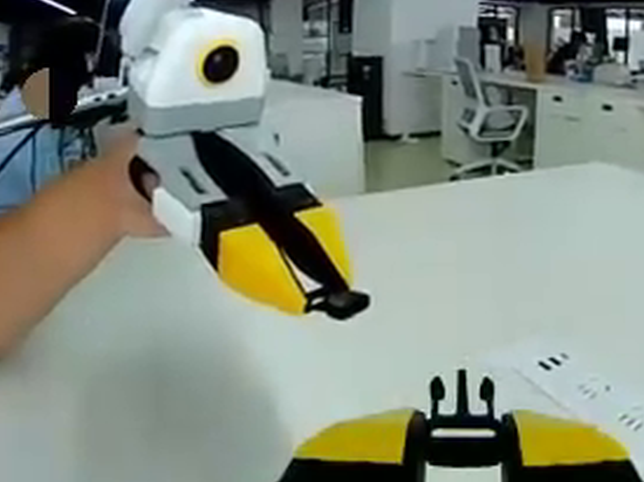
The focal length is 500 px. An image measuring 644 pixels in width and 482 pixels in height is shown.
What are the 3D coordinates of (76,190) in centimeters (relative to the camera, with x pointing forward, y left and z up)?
(31.8, 17.7, 3.0)

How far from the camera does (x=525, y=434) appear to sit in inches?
3.77

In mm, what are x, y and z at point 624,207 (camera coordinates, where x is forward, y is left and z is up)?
(629, -442, 46)

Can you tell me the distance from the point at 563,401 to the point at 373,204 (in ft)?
1.536

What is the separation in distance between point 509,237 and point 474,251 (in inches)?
2.36

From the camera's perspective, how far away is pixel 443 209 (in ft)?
2.239

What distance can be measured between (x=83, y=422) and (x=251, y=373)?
0.140 meters

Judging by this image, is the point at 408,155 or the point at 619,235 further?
the point at 408,155

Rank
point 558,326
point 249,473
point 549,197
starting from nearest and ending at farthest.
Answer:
point 249,473 → point 558,326 → point 549,197

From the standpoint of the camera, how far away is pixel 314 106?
2069 millimetres

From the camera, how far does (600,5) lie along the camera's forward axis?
4050 millimetres

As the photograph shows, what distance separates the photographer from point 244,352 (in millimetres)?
396

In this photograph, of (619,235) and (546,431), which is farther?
(619,235)

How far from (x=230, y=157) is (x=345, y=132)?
1907mm

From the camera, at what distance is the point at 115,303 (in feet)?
1.606

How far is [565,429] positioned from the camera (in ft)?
0.304

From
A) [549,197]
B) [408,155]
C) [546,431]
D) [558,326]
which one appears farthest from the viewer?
[408,155]

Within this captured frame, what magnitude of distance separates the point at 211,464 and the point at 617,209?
63.3 centimetres

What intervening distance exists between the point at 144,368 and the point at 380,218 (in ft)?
1.272

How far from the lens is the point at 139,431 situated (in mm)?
309

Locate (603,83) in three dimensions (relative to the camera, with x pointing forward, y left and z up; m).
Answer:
(3.088, -2.044, 1.183)

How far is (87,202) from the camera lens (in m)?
0.315

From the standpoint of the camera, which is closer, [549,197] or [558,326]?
[558,326]
